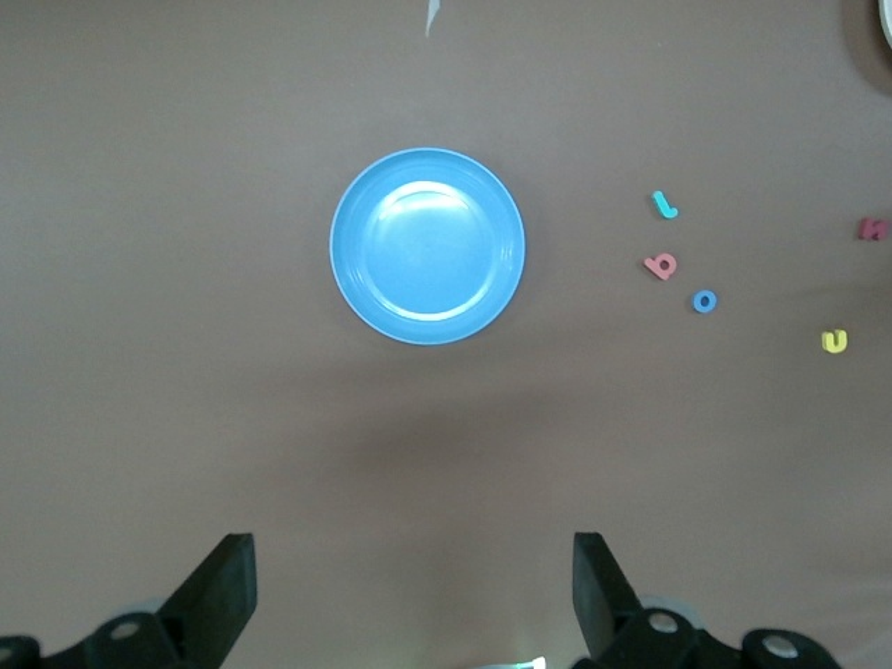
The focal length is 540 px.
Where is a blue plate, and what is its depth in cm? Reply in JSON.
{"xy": [428, 247], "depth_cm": 56.7}
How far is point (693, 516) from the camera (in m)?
0.644
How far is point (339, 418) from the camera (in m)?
0.605
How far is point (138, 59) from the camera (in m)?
0.525
